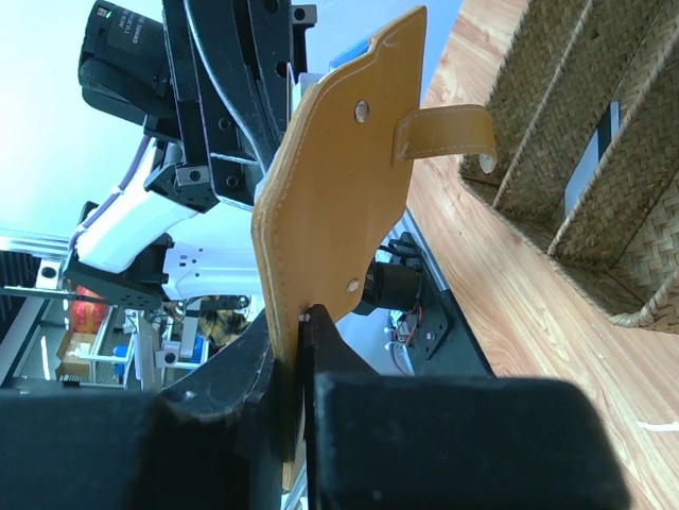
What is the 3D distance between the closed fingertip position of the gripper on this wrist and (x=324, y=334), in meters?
0.04

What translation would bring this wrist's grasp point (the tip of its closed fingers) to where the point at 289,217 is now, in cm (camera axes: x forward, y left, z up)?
(-4.0, -0.1, 2.6)

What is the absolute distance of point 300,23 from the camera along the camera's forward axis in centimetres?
23.6

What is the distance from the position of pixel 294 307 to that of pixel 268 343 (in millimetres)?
14

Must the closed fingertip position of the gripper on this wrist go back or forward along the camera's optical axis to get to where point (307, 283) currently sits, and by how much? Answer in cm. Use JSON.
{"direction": "back", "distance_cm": 2.4}

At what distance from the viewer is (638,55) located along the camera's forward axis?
0.36 meters

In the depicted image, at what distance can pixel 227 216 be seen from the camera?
58.9 centimetres

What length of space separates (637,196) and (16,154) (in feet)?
2.86

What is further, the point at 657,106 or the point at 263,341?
the point at 657,106

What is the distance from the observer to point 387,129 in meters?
0.15

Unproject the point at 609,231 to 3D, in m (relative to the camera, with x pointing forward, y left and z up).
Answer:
(0.331, -0.191, 0.017)

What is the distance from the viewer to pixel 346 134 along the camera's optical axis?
0.425ft

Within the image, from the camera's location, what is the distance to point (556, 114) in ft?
1.21

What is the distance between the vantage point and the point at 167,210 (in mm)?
410

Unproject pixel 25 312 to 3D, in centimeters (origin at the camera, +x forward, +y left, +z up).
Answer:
(389.7, 280.1, -51.8)

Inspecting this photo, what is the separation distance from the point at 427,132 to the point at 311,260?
8.2 centimetres

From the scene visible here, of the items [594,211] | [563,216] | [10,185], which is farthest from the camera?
[10,185]

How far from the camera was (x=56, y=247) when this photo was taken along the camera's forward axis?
2.769 ft

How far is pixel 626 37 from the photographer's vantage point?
13.71 inches

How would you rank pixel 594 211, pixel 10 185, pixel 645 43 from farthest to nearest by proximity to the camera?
pixel 10 185
pixel 645 43
pixel 594 211

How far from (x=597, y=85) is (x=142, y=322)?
788 millimetres

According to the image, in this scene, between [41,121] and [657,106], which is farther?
[41,121]

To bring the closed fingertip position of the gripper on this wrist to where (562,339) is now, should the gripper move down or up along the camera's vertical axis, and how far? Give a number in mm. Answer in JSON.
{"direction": "down", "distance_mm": 54}

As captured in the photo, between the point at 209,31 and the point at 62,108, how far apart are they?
0.64 meters

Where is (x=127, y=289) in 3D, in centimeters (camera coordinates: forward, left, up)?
(51.7, 24.7, -4.0)

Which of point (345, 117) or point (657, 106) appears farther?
point (657, 106)

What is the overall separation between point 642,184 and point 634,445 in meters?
0.18
